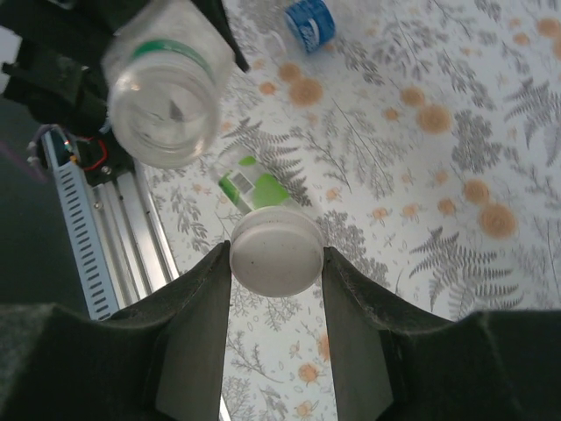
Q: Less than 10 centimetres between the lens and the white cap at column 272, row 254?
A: No
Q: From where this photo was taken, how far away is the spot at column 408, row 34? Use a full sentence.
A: The camera depth at the spot at column 408, row 34 is 48.0 centimetres.
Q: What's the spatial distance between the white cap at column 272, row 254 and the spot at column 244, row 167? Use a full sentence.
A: distance from the white cap at column 272, row 254 to the spot at column 244, row 167 is roughly 27.4 centimetres
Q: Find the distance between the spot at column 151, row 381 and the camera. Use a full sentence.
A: The range from the camera to the spot at column 151, row 381 is 6.1 centimetres.
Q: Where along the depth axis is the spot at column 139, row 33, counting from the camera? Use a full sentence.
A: Looking through the camera, the spot at column 139, row 33 is about 16.5 centimetres away.
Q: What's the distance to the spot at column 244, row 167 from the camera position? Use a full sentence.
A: From the lens, the spot at column 244, row 167 is about 40.1 centimetres away.
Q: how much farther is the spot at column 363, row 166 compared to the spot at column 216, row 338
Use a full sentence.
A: The additional distance from the camera to the spot at column 363, row 166, beyond the spot at column 216, row 338, is 32.7 centimetres.
